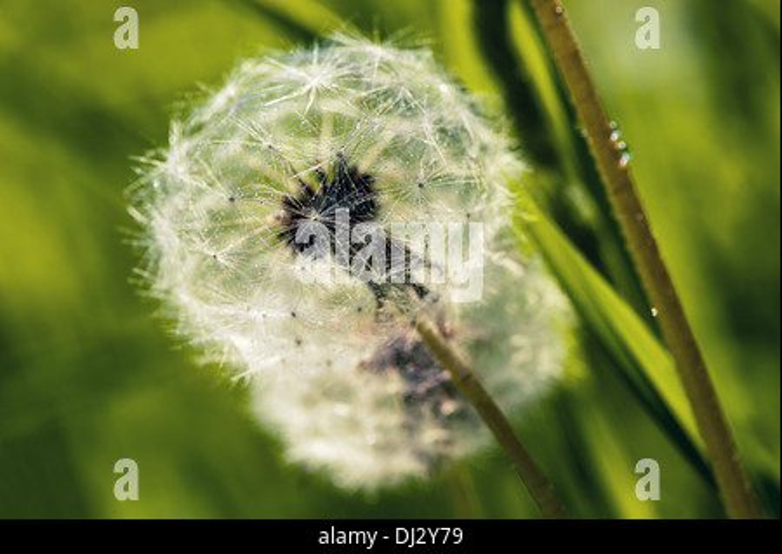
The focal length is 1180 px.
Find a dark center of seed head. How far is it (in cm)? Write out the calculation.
Pixel: (327, 205)
Edges: (278, 231), (374, 181)
Apparent size = √((374 - 278)² + (231 - 181)²) = 108 px
Actual size ≈ 1.2 cm
Depth = focal length × actual size / apparent size = 1180 × 1.2 / 108 = 13.1 cm
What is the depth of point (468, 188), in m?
0.141
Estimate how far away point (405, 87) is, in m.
0.138
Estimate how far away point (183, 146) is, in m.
0.142
